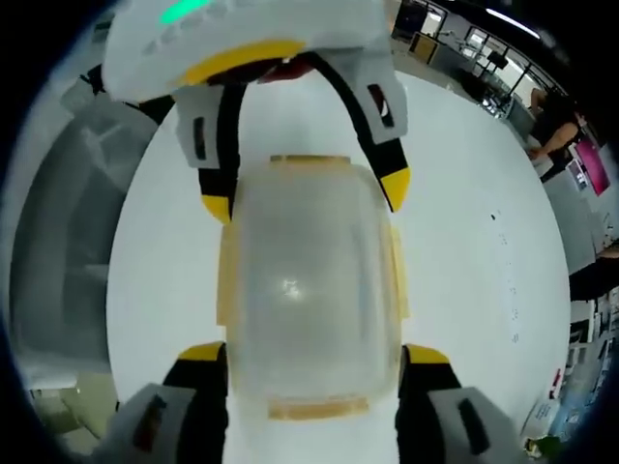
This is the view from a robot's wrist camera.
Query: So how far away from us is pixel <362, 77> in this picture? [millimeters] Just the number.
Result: 61
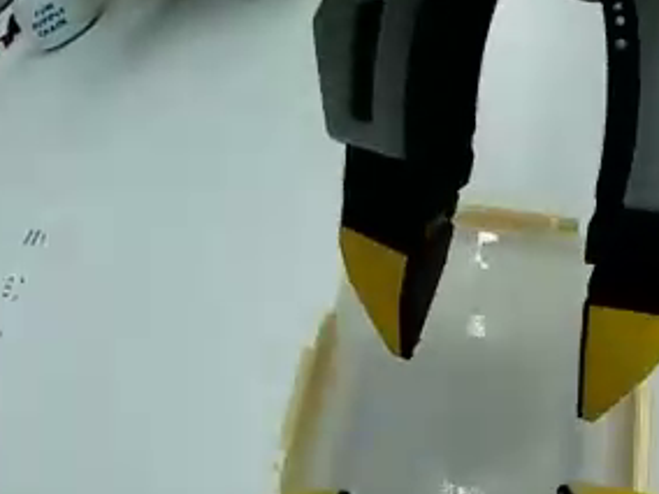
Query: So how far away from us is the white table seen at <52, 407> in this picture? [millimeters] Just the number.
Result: 250
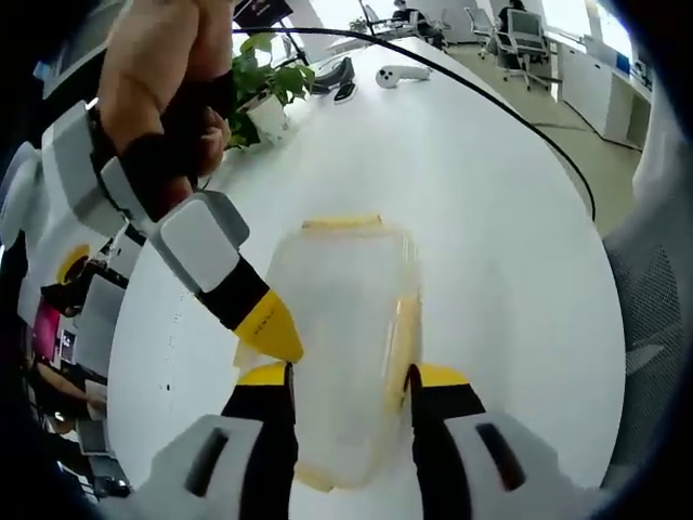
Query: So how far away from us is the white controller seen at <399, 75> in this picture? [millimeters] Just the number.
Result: 405
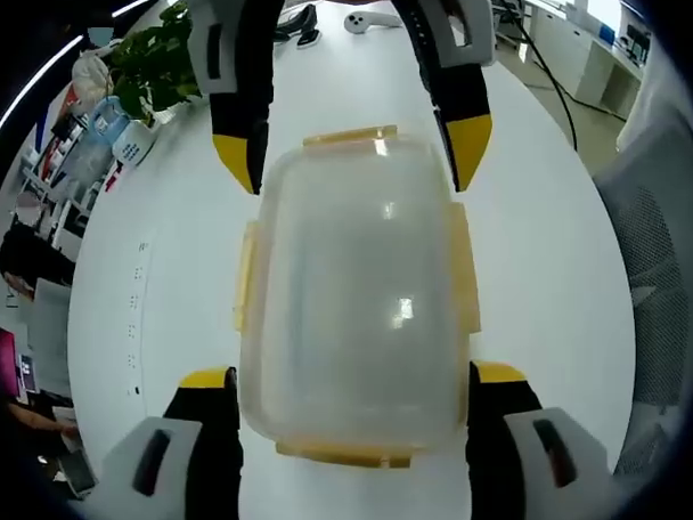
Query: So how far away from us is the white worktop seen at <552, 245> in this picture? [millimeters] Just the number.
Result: 150
